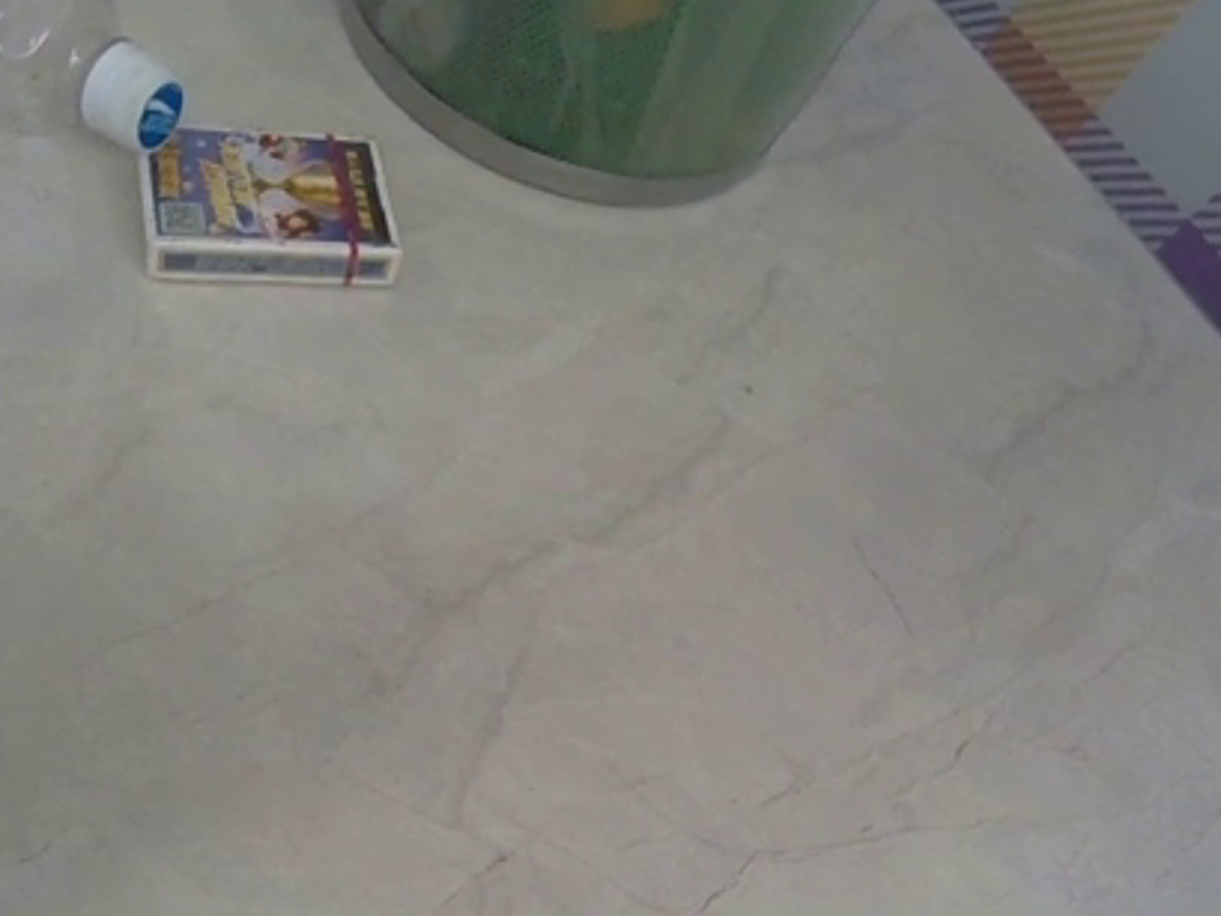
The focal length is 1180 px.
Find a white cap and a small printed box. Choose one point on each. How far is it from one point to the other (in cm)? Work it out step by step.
White cap: pixel (129, 93), depth ~ 38.4 cm
Small printed box: pixel (237, 204), depth ~ 40.7 cm
Difference across the image ~ 4.2 cm
Depth difference = 40.7 - 38.4 = 2.3 cm
Distance = sqrt(difference across the image**2 + depth difference**2) = sqrt(4.2**2 + 2.3**2) = 4.8 cm
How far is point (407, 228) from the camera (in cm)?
45.3
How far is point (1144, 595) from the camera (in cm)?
47.9
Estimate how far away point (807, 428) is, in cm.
46.6
